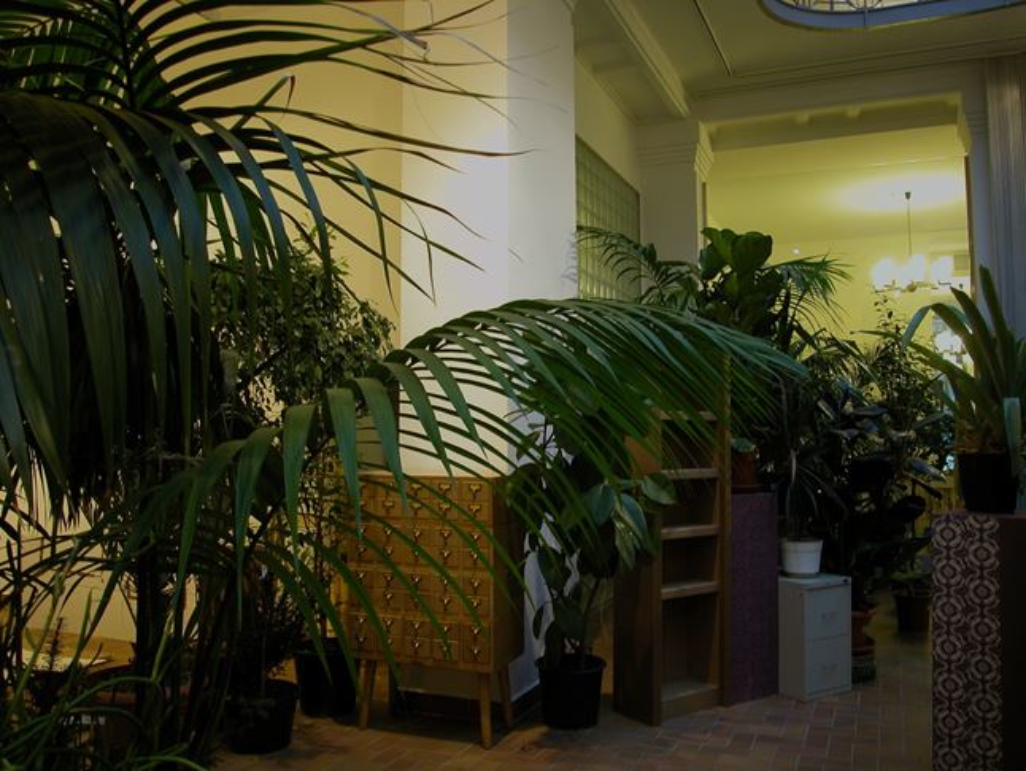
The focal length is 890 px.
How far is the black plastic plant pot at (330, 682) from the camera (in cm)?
441.4
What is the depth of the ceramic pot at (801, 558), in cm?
480.9
